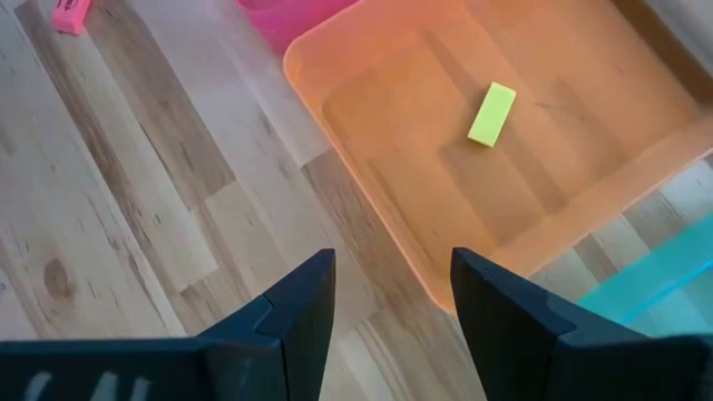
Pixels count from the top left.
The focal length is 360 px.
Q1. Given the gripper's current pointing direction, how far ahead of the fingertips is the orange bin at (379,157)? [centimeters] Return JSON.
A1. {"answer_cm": 17}

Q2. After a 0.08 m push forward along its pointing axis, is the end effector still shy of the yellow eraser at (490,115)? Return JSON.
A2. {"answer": true}

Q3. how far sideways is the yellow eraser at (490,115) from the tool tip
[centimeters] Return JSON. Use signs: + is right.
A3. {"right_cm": 8}

